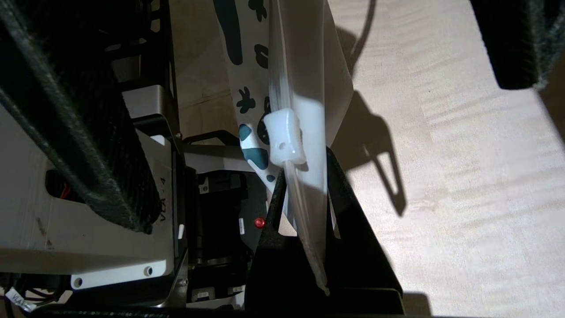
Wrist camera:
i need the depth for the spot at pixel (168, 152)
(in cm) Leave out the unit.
42.8
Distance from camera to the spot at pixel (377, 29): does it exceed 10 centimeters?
yes
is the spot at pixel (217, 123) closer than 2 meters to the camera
yes
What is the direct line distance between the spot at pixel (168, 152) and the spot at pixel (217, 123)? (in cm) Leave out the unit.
77.6
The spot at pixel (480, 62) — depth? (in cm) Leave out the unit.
22.4
